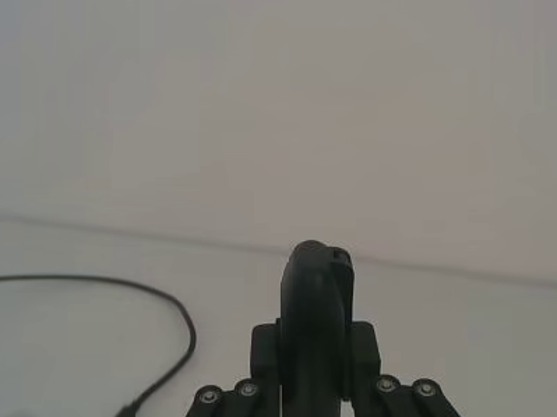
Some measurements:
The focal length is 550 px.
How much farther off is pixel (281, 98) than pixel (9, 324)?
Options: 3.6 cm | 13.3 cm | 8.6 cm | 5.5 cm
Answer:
8.6 cm
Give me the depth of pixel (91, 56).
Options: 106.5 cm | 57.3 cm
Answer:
57.3 cm
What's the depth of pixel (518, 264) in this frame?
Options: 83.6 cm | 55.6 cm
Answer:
55.6 cm
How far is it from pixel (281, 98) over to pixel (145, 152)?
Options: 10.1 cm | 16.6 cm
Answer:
16.6 cm
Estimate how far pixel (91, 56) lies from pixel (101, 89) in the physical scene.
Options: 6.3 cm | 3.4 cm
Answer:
3.4 cm
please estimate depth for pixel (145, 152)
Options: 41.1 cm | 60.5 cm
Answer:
60.5 cm
